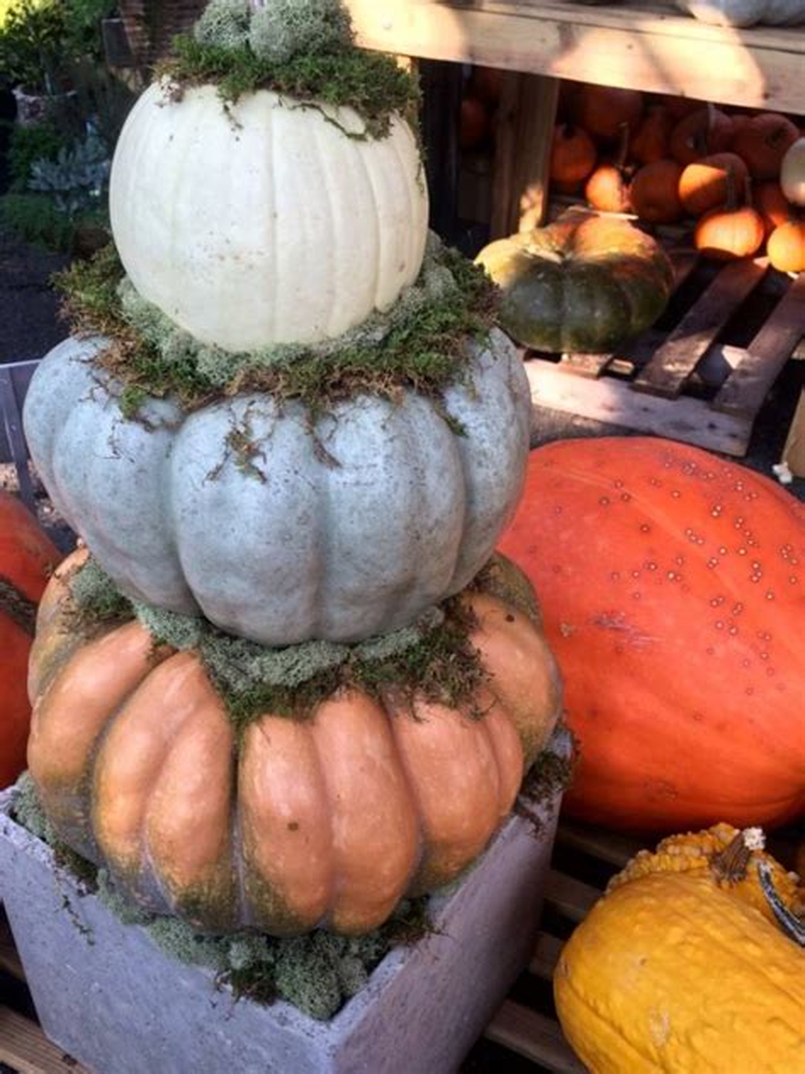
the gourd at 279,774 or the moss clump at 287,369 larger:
The gourd.
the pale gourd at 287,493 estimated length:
30.1 centimetres.
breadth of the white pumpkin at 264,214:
19.3 centimetres.
